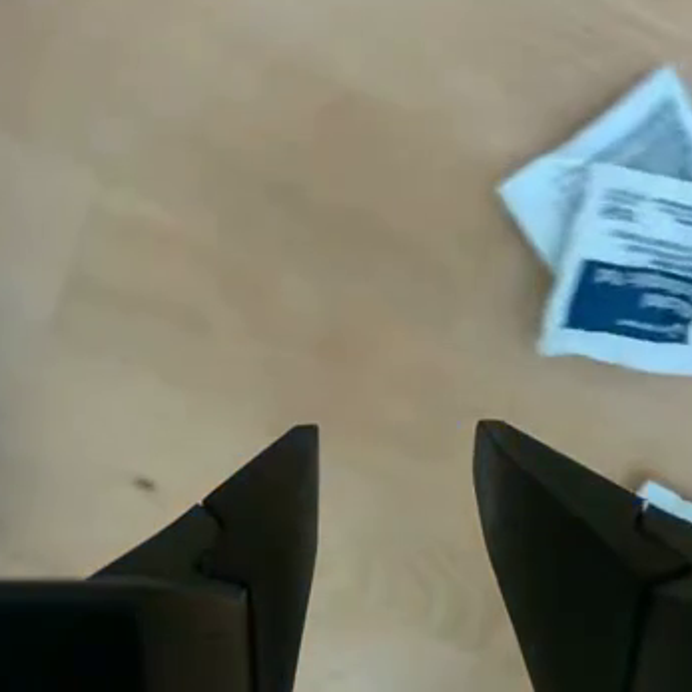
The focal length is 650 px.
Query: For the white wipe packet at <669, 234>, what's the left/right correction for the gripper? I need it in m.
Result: right 0.073
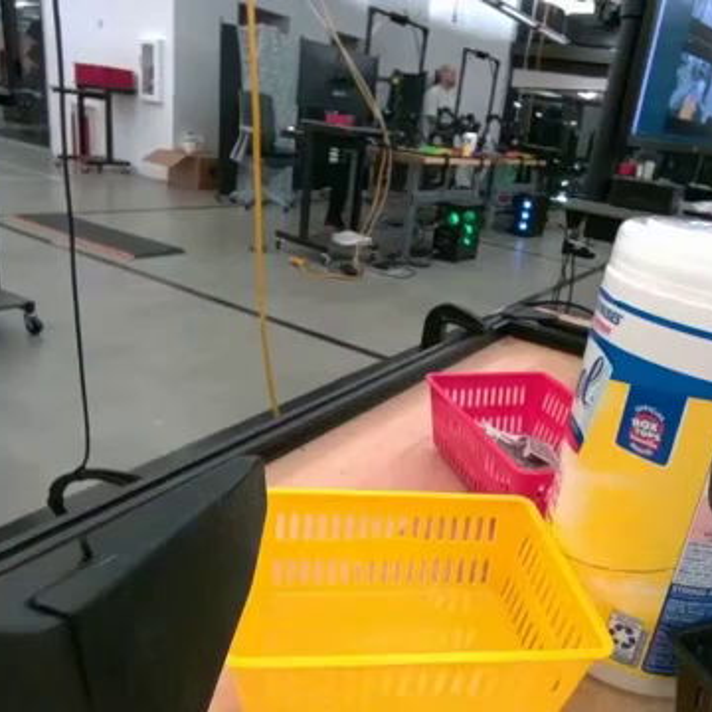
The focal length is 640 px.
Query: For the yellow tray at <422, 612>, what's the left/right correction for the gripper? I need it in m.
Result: left 0.012
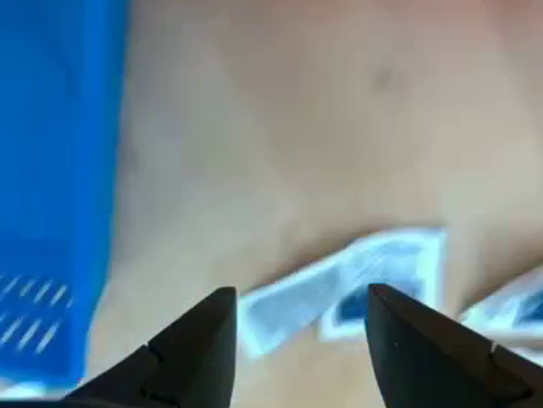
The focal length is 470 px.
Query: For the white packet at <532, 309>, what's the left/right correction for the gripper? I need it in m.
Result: right 0.106
